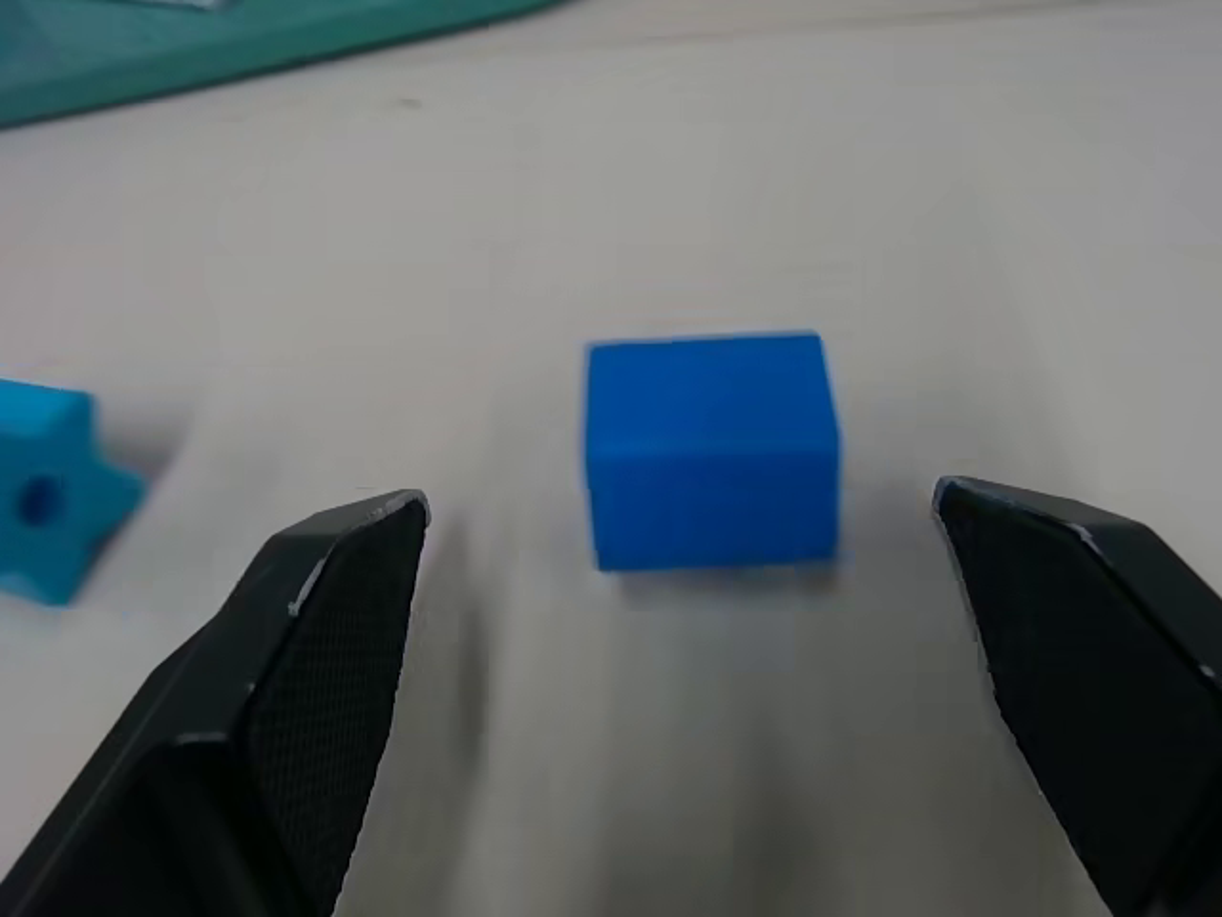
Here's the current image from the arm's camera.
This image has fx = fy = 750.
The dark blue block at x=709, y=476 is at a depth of 8.8 centimetres.
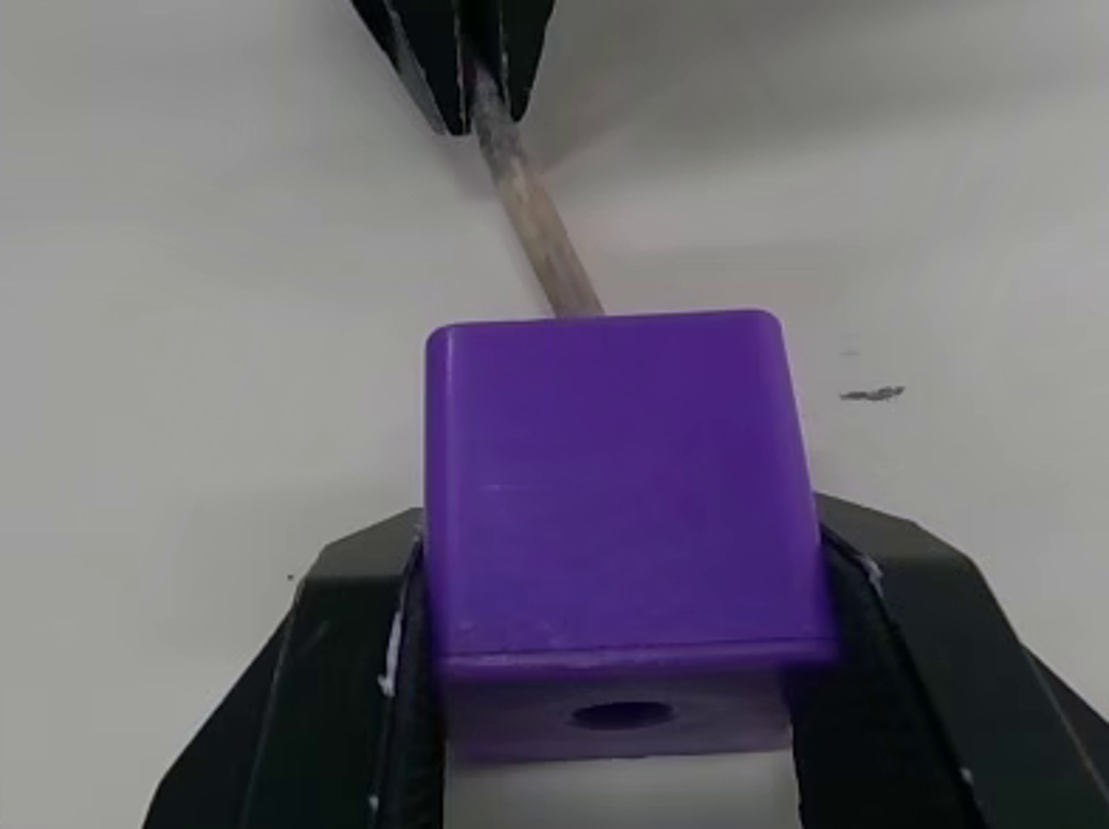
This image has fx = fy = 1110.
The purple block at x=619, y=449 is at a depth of 8.3 centimetres.
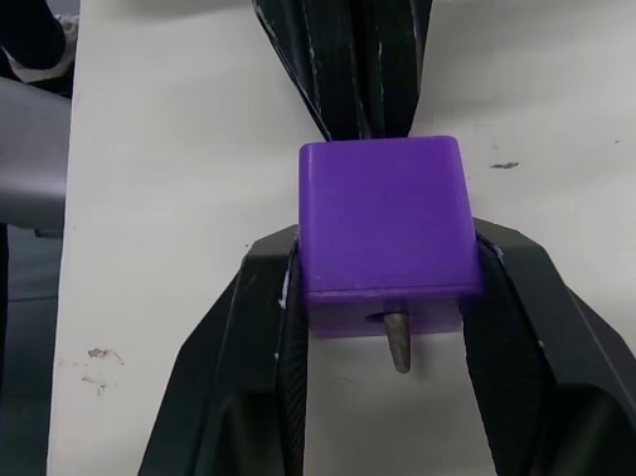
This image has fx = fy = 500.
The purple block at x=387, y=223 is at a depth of 8.0 centimetres.
